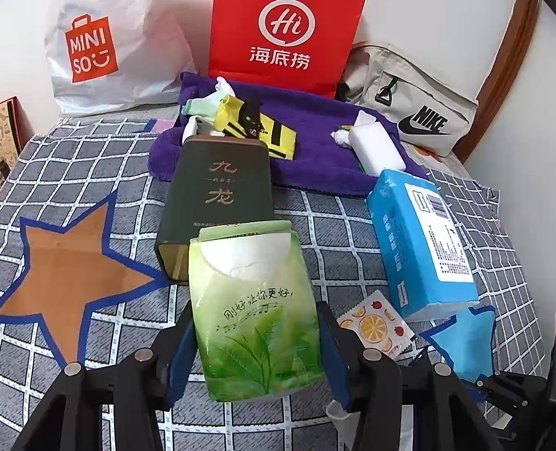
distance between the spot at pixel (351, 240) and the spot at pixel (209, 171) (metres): 0.16
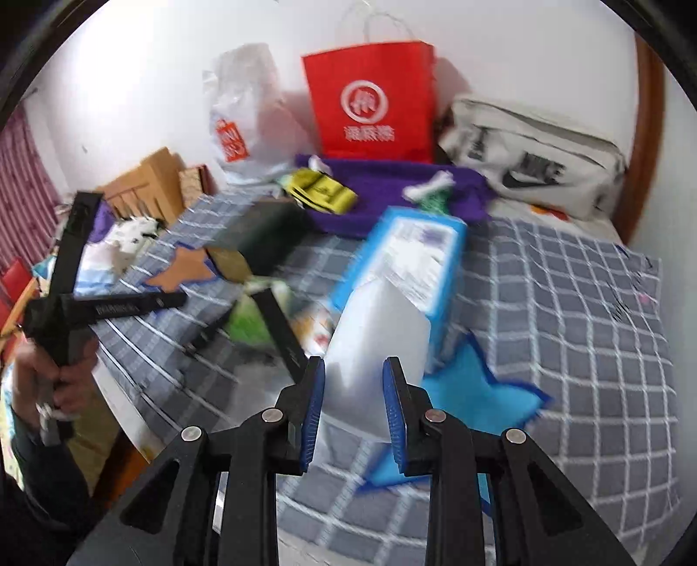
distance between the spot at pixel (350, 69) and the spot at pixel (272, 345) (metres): 0.47
